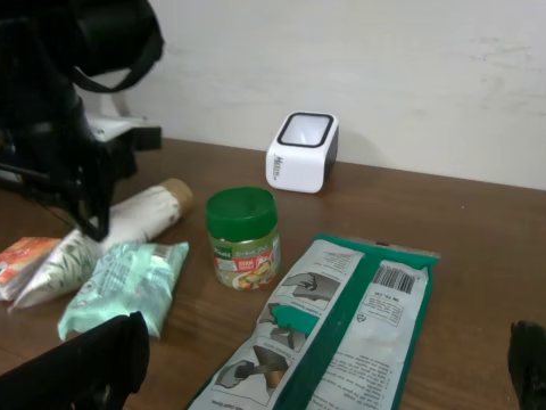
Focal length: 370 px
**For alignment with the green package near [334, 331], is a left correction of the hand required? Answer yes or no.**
no

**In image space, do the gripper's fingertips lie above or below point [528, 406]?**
above

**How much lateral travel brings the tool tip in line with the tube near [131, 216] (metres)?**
0.199 left

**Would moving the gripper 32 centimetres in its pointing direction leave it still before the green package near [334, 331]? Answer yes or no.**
no

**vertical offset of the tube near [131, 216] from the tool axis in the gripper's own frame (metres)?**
0.101 down

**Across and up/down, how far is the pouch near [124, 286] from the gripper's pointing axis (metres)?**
0.172 left and 0.128 down

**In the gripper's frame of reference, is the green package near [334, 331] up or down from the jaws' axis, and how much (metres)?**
0.147 down

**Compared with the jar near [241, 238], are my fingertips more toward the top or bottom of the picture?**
bottom

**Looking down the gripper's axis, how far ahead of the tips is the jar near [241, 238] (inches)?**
8.5

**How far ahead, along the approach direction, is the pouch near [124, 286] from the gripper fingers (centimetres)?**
18.9

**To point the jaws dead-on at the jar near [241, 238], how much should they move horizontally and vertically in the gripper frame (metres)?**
0.071 left and 0.095 down

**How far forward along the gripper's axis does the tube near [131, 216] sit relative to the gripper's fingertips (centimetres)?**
27.2

